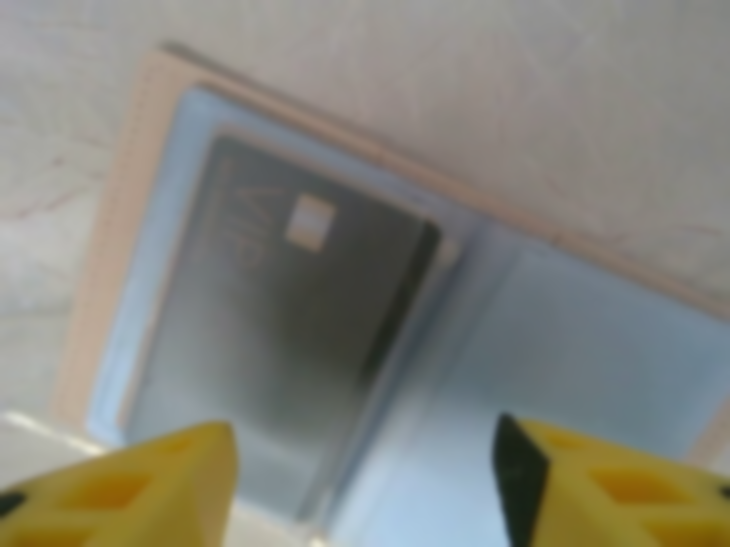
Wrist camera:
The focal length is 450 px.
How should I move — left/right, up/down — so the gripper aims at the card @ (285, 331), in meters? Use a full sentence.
Before approaching the card @ (285, 331), the arm must first move 0.019 m left and 0.014 m up.
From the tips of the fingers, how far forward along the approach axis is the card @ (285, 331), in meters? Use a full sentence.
The fingertips would draw even with the card @ (285, 331) after a forward move of 0.021 m.
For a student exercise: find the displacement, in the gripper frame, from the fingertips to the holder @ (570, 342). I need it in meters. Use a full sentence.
In gripper coordinates, the offset from the fingertips to the holder @ (570, 342) is 0.046 m right, 0.015 m up and 0.015 m forward.
